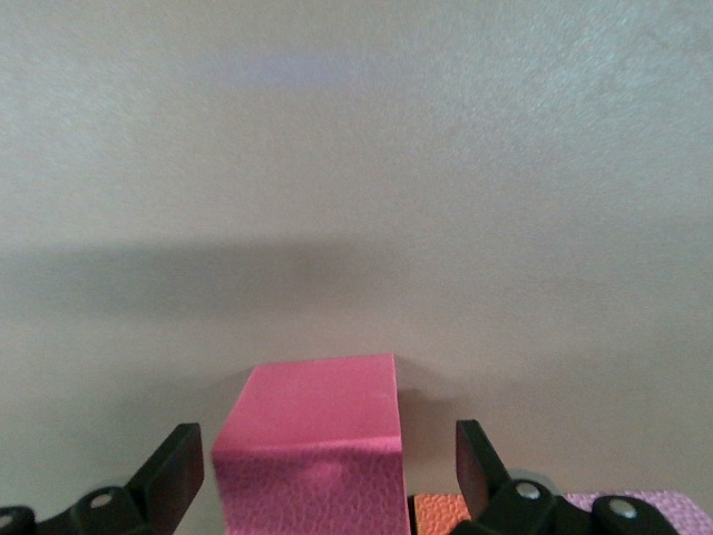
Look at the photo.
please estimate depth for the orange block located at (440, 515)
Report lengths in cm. I'd say 18.7 centimeters.
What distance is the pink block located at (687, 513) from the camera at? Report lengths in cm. I'd say 18.0 centimeters.
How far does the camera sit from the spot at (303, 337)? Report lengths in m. Somewhere near 0.183 meters.
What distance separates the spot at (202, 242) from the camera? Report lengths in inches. Its depth is about 6.9 inches.
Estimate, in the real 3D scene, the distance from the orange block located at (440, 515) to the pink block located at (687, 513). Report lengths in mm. They're about 102 millimeters apart.
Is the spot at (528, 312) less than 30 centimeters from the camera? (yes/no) Yes.
